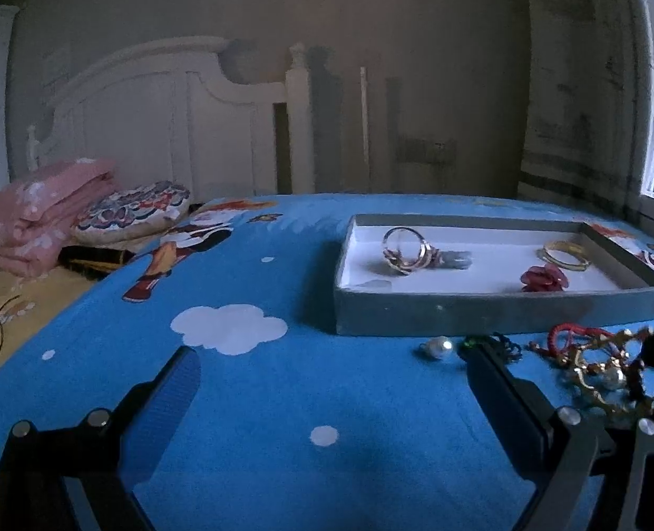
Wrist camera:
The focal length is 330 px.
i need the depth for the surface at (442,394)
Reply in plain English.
In camera coordinates, the surface at (442,394) has a depth of 15.4 centimeters.
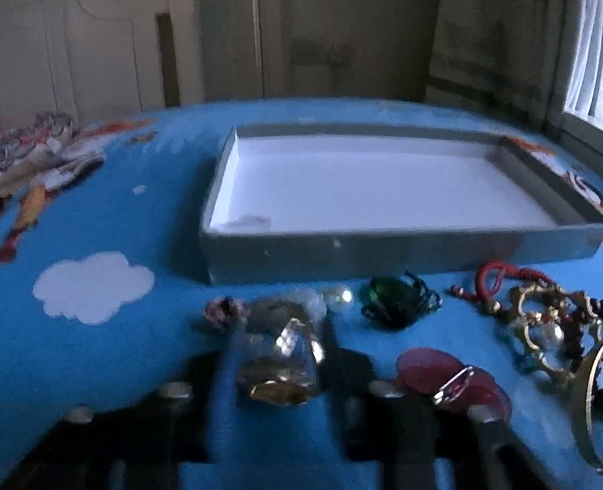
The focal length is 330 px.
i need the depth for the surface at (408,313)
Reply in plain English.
In camera coordinates, the surface at (408,313) has a depth of 14.7 centimeters.
